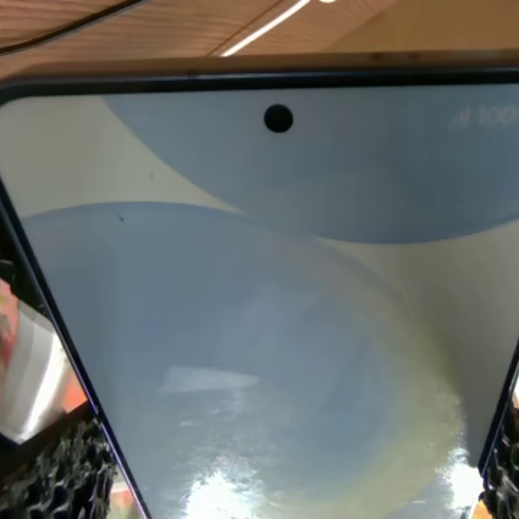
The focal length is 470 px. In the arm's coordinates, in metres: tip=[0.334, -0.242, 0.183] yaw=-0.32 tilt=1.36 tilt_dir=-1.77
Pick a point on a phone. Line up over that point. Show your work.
Phone: at (287, 215)
Spot straight below the gripper: (304, 426)
Offset right in the image: about 0.021 m (measured parallel to the ground, though from here the point appears left of the landing spot)
Offset up in the image: about 0.020 m
Image right, in the arm's axes = (cos(yaw), sin(yaw)) = (cos(-0.32), sin(-0.32)) = (0.949, -0.315)
Image up, in the arm's axes = (-sin(yaw), cos(yaw)) = (0.315, 0.949)
Move = offset right * image right + offset up * image up = 0.021 * (0.949, -0.315) + 0.020 * (0.315, 0.949) = (0.026, 0.012) m
Target = tip + move = (0.334, -0.242) + (0.026, 0.012) = (0.360, -0.230) m
Length of the move = sqrt(0.026^2 + 0.012^2) = 0.029 m
Lined up to begin with (within 0.02 m)? 0.029 >= 0.02, so no
